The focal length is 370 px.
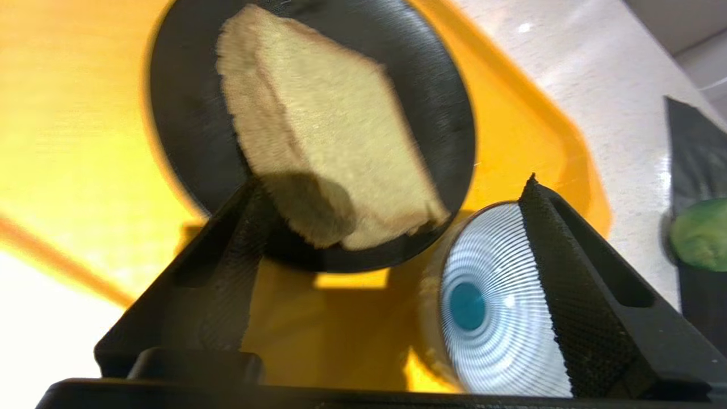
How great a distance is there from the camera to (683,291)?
13.79 inches

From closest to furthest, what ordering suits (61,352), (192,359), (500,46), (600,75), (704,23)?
(192,359)
(61,352)
(500,46)
(600,75)
(704,23)

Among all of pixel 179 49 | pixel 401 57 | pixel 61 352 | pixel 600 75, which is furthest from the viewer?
pixel 600 75

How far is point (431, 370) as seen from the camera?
227mm

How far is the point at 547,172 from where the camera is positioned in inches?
12.15

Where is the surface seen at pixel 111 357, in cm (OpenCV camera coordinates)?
(-4.4, 2.7, 6.3)

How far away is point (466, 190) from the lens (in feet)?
0.80

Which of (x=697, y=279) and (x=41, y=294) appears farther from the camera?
(x=697, y=279)

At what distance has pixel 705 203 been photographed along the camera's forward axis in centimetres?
34.6

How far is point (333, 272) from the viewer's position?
7.94 inches

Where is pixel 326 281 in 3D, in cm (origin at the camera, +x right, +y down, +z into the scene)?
(-2.3, 4.5, 21.1)

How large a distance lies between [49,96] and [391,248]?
0.19 meters

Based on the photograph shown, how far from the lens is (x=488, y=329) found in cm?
23.9

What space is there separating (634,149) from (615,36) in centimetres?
13.0

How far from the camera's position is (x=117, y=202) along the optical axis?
17.8cm

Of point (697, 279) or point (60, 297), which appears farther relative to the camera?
point (697, 279)

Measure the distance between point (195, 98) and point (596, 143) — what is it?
0.34 m

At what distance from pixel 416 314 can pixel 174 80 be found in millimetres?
190

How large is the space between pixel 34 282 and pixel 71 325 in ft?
0.08

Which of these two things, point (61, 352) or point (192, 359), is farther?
point (61, 352)

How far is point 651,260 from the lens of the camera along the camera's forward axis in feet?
1.12

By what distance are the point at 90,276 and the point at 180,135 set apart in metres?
0.08

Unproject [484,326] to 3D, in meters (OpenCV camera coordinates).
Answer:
(0.077, 0.080, 0.239)
